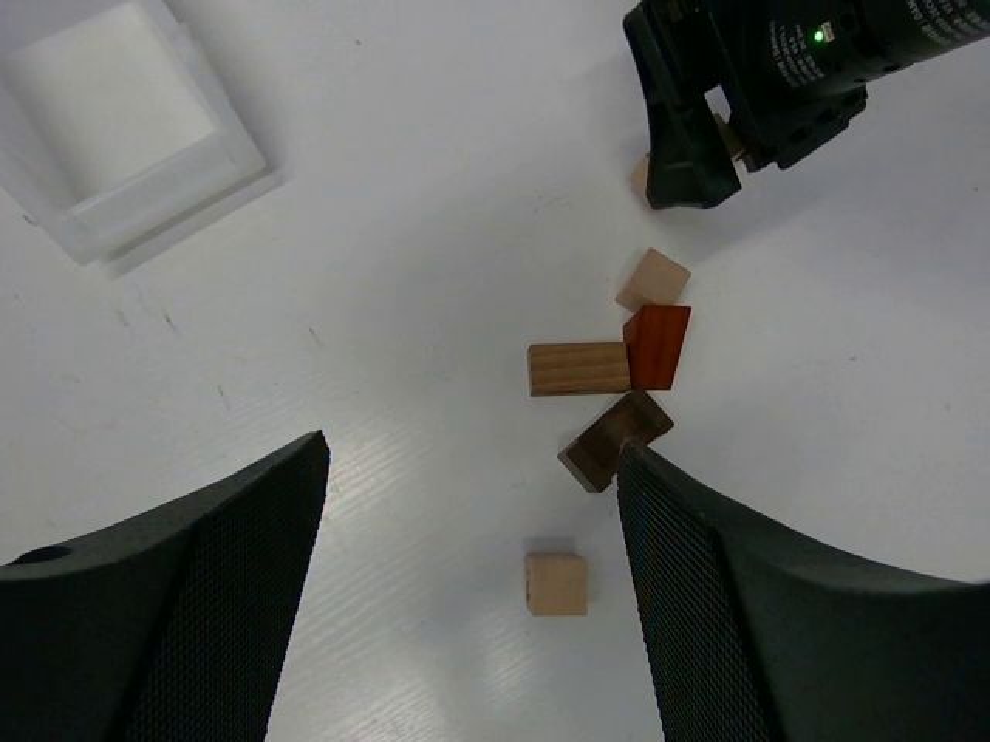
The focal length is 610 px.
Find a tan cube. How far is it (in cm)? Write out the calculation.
Location: (554, 575)
Edges: (556, 554), (556, 616)
Apparent size = 616 - 554 = 62 px
Physical size ≈ 3.2 cm
Depth = focal length * physical size / apparent size = 610 * 3.2 / 62 = 31.5 cm
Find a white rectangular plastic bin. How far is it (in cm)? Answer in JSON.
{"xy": [126, 138], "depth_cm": 38.4}
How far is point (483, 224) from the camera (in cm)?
39.1
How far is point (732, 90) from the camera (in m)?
0.274
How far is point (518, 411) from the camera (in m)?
0.369
